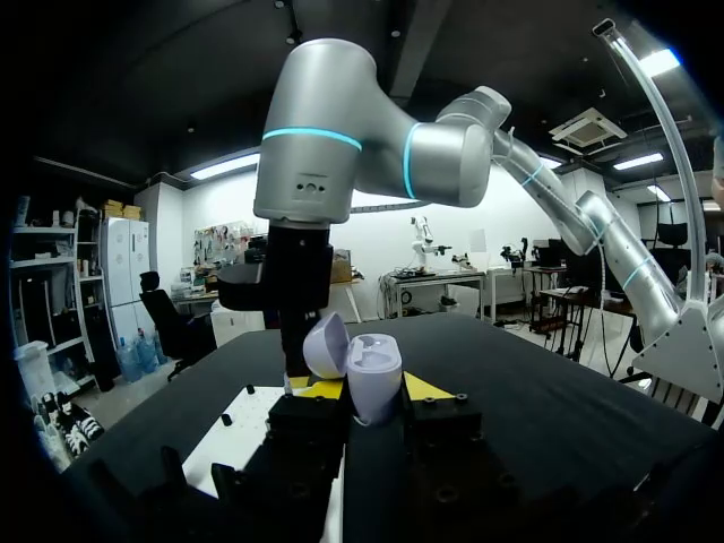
Q: Tell me the distance from the camera to the spot at (506, 299).
A: 10.8 feet
Q: Would the spot at (465, 292) be farther from the viewpoint than the spot at (475, 256)? True or false?
A: true
Q: What's the distance from my viewpoint to the spot at (256, 131)?
A: 8.1 feet
Q: In this picture, how far from the camera is the spot at (534, 419)?
A: 0.6 feet
Q: Camera distance of the spot at (446, 309)?
A: 9.8 feet
Q: Between the spot at (256, 131) and the spot at (465, 292), how far is it?
A: 12.1 feet
